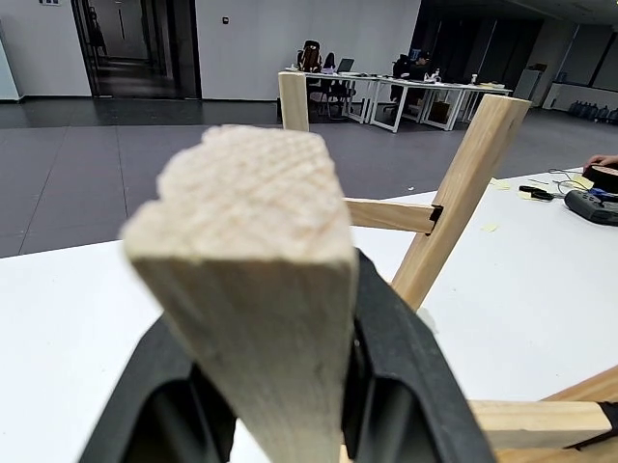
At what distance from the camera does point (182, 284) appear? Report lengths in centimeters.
4.3 centimeters
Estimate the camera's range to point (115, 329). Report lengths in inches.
9.7 inches
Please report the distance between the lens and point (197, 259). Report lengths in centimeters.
4.1 centimeters
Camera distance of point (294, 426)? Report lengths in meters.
0.071 meters
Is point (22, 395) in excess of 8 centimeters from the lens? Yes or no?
yes
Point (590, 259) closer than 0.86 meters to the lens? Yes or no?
yes
